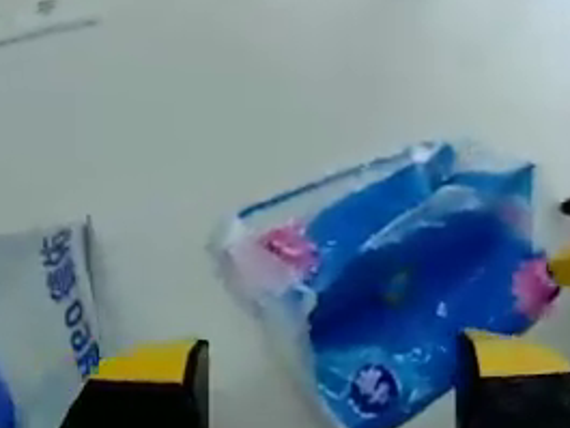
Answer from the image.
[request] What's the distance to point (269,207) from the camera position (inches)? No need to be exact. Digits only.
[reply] 8
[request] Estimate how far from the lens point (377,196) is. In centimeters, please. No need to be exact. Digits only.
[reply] 21
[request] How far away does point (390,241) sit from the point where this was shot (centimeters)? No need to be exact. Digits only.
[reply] 16
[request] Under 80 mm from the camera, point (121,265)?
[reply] No.
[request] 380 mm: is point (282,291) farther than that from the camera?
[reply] No.
